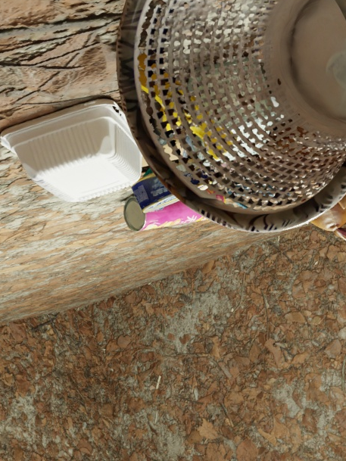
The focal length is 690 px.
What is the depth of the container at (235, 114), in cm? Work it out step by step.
Edges: (221, 53), (221, 164)
True size across the line of sight: about 13.0 cm
Size in the image = 164 - 53 = 111 px
Distance from the camera = focal length * true size / size in the image = 690 * 13.0 / 111 = 80.8 cm
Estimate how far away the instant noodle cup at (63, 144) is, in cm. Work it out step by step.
Edges: (24, 170), (132, 135)
True size across the line of sight: about 13.6 cm
Size in the image = sqrt((132 - 24)^2 + (170 - 135)^2) = 114 px
Distance from the camera = focal length * true size / size in the image = 690 * 13.6 / 114 = 82.3 cm
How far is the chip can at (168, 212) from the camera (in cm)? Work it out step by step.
Edges: (123, 210), (204, 219)
True size across the line of sight: about 16.0 cm
Size in the image = sqrt((204 - 123)^2 + (219 - 210)^2) = 81 px
Distance from the camera = focal length * true size / size in the image = 690 * 16.0 / 81 = 136.3 cm
